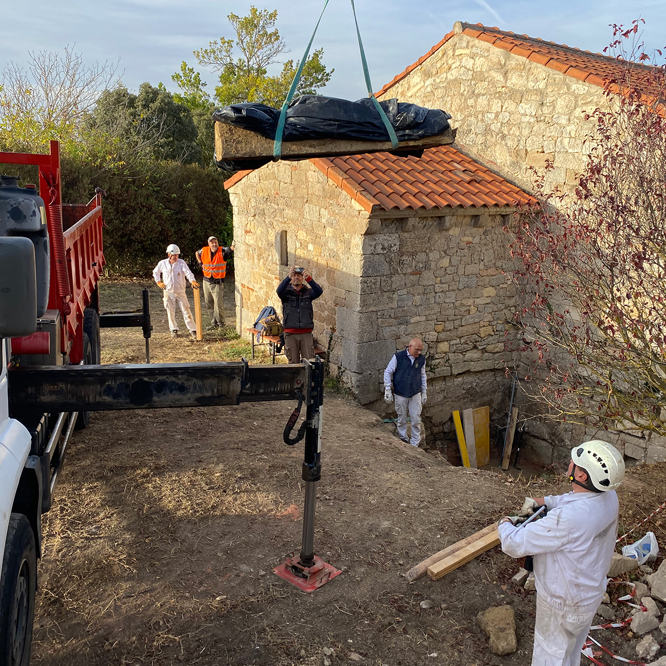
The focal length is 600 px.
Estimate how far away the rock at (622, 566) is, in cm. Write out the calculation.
Edges: (611, 558), (637, 566)
True size ≈ 18.7 cm
Size in pixels = √((637 − 611)² + (566 − 558)²) = 27 px
Depth = focal length × true size / size in pixels = 600 × 18.7 / 27 = 415.6 cm
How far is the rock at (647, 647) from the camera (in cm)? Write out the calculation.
Edges: (639, 656), (655, 640)
True size ≈ 14.2 cm
Size in pixels = √((655 − 639)² + (656 − 640)²) = 23 px
Depth = focal length × true size / size in pixels = 600 × 14.2 / 23 = 370.4 cm
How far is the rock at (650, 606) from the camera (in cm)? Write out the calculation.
Edges: (648, 596), (656, 617)
True size ≈ 14.9 cm
Size in pixels = √((656 − 648)² + (617 − 596)²) = 22 px
Depth = focal length × true size / size in pixels = 600 × 14.9 / 22 = 406.4 cm
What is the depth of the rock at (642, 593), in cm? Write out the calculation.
Edges: (638, 581), (638, 604)
True size ≈ 15.7 cm
Size in pixels = 604 − 581 = 23 px
Depth = focal length × true size / size in pixels = 600 × 15.7 / 23 = 409.6 cm
